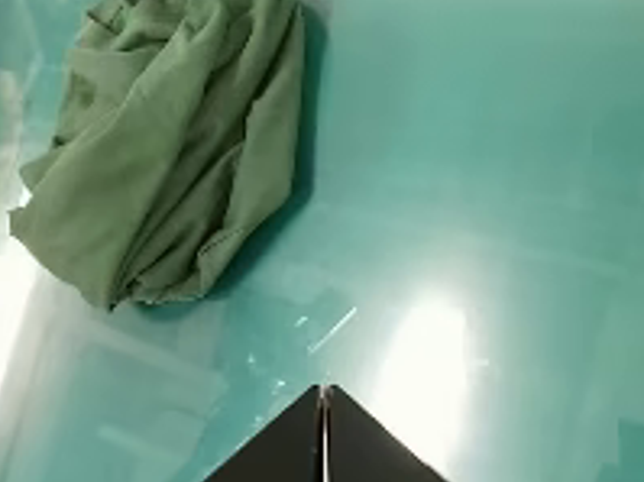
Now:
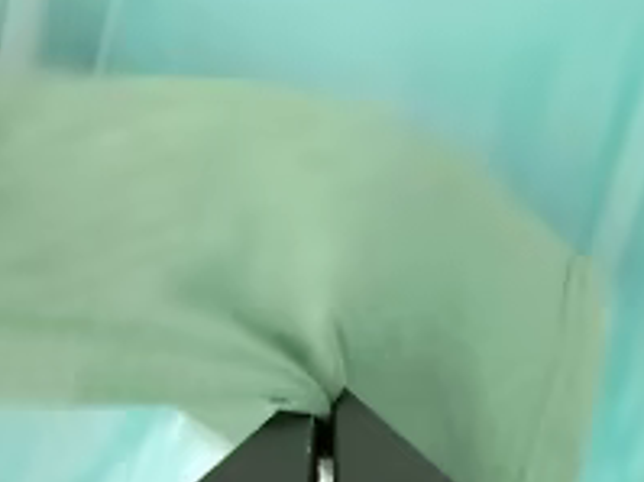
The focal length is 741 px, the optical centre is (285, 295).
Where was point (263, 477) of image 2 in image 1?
on the gripper
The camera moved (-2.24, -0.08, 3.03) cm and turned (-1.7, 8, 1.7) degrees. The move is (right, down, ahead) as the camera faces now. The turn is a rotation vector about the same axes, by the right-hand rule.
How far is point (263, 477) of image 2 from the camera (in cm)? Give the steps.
In image 1: it moves with the camera, so can't triangulate
Depth ≈ 11.9 cm
